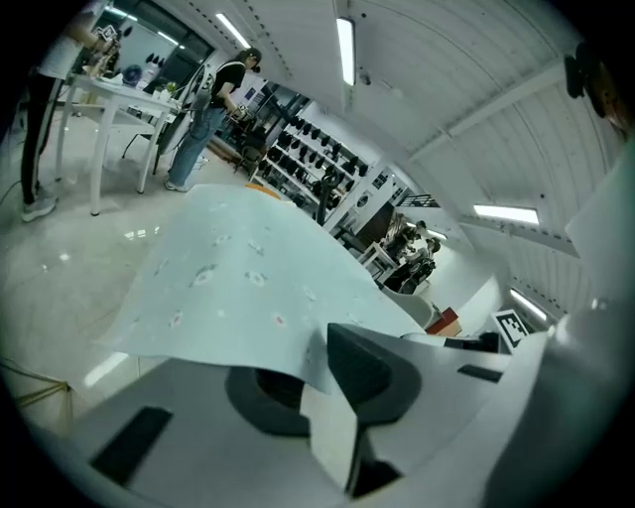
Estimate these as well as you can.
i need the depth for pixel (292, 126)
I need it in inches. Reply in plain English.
The estimated depth of pixel (292, 126) from the camera is 104 in.
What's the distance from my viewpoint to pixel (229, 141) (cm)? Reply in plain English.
The depth of pixel (229, 141) is 411 cm.
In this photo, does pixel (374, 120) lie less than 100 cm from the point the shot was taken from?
no
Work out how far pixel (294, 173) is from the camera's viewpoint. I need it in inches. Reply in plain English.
From the lens, pixel (294, 173) is about 118 in away.
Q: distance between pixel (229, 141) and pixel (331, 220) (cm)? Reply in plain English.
The straight-line distance between pixel (229, 141) and pixel (331, 220) is 467 cm.
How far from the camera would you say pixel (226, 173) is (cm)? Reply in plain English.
The depth of pixel (226, 173) is 254 cm.
